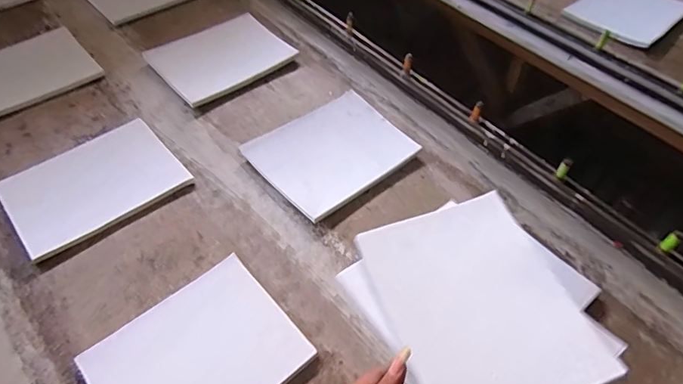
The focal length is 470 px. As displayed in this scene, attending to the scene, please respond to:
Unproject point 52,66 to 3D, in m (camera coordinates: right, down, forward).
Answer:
(-0.576, -0.249, 0.930)

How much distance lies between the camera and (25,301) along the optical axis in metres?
0.68

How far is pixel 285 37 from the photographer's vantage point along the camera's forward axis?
3.517ft

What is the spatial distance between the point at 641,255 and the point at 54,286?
0.89m

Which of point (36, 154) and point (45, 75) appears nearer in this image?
point (36, 154)

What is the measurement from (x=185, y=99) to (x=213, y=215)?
28.0 centimetres

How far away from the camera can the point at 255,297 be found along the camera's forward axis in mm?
686

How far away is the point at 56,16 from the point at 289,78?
57.2 centimetres

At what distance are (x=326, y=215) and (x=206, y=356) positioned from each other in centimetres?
27.9

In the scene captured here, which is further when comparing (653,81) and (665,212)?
(665,212)

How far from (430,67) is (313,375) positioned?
1.04m

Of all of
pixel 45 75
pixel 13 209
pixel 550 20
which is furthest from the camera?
pixel 550 20

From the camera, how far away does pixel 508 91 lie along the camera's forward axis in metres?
1.25

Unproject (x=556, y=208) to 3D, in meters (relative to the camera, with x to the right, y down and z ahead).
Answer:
(0.363, 0.027, 0.805)

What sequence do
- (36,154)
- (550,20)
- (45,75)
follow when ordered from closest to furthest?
(36,154), (45,75), (550,20)

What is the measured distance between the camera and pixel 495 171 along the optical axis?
86.1 cm

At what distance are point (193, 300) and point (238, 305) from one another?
0.214 feet

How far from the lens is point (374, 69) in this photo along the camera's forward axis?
1.00 metres

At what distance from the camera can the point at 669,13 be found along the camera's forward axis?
1.12 metres

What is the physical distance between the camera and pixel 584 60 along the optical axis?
102.8cm

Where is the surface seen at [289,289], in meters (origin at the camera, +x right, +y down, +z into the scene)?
(-0.078, 0.147, 0.713)

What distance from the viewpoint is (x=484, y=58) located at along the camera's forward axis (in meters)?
1.27

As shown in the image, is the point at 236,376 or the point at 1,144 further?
the point at 1,144
